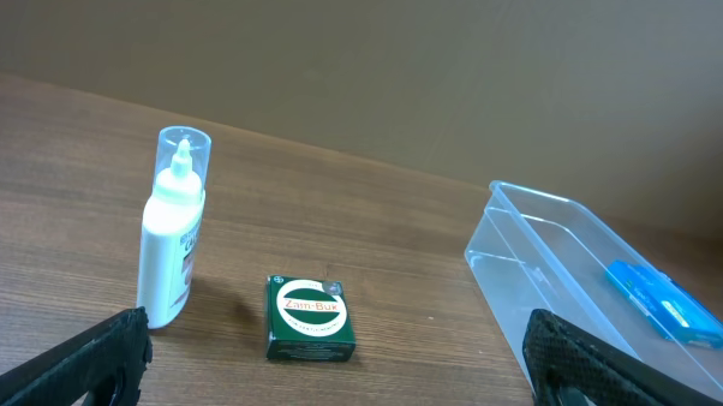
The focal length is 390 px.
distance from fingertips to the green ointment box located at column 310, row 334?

19.8 cm.

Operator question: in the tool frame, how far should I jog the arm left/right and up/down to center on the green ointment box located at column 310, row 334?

Left: 2.1 cm; down: 14.3 cm.

